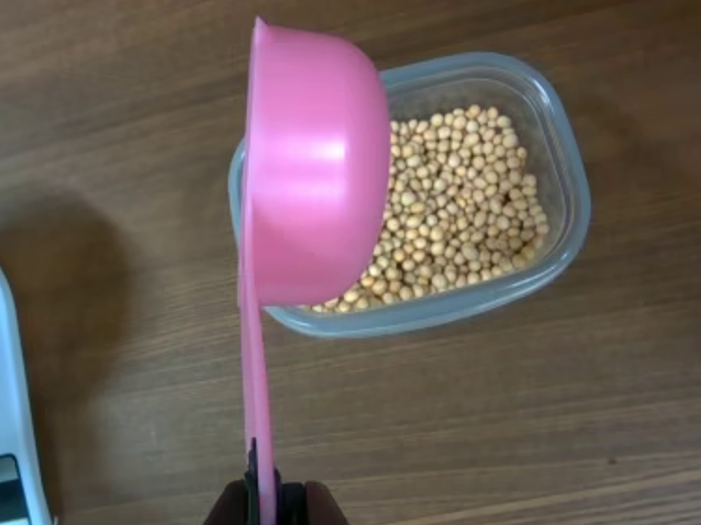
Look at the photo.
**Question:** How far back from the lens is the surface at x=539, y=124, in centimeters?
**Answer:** 29.8

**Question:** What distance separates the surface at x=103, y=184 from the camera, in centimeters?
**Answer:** 37.8

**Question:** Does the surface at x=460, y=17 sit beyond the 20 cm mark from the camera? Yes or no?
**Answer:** Yes

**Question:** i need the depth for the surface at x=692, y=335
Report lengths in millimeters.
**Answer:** 338

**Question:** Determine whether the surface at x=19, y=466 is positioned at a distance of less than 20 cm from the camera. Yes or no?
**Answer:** No

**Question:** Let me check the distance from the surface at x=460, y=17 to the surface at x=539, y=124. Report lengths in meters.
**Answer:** 0.118

